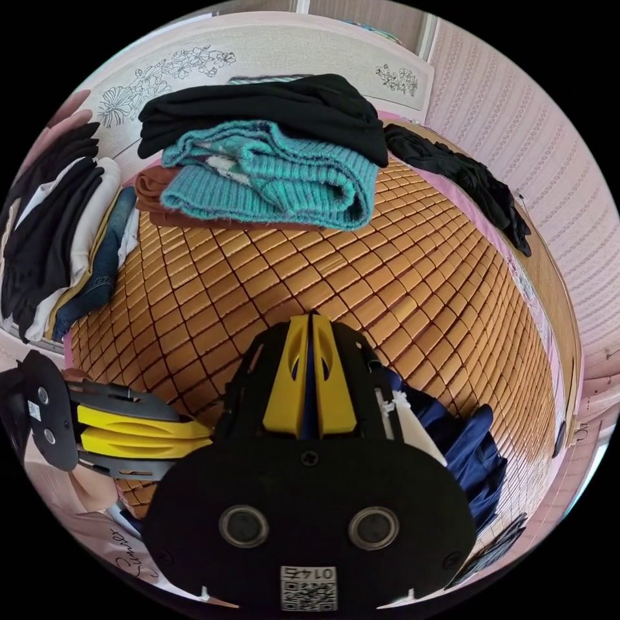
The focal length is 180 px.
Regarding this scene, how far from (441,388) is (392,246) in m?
0.191

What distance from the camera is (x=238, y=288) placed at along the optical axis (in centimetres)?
19.1

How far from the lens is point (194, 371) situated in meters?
0.157

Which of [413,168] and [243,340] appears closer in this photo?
[243,340]

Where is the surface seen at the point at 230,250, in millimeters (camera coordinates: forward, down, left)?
(205, -81, 100)

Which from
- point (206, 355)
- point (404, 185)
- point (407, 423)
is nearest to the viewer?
point (407, 423)

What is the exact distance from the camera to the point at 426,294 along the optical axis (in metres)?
0.205

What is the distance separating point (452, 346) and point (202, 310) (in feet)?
0.971

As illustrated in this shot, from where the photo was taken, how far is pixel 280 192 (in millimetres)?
131

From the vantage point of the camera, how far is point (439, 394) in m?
0.163

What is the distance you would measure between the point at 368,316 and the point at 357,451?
15.7 centimetres

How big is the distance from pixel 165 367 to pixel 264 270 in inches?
6.15

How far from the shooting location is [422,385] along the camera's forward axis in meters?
0.166

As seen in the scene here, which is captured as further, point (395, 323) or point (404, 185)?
point (404, 185)

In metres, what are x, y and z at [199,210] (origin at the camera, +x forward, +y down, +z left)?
(0.135, -0.098, 0.103)

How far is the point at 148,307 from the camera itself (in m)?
0.173

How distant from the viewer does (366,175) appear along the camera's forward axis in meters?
0.135

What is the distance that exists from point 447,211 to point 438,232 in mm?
98

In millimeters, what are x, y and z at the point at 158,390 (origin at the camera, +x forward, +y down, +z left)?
(144, 81, 163)

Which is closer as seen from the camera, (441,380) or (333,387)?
(333,387)

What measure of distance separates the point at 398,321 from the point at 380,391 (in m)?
0.141

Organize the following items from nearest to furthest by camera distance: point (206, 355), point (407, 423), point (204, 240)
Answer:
point (407, 423), point (206, 355), point (204, 240)

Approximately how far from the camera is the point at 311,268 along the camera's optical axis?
0.203m
